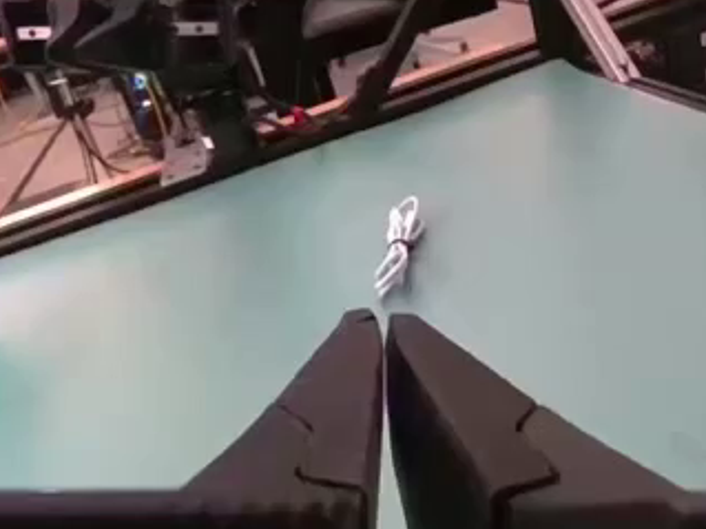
Guess how far the spot at pixel <357, 448> is from the lens.

67 millimeters

Which one is farther, camera-wise: the spot at pixel <291, 36> or the spot at pixel <357, 366>?

the spot at pixel <291, 36>

Depth reading at the spot at pixel <279, 233>?

596 millimeters

Work out how far the spot at pixel <379, 204> is from the camera's viewpoint.

584 millimeters

Camera distance of the spot at pixel <215, 302>?

533 millimeters

So how far is the spot at pixel <357, 448> from the spot at pixel <215, 302>?

478 millimeters

Say whether the spot at pixel <634, 21> is located less than 1000 millimeters from the camera that shot this. Reply YES or NO.

YES

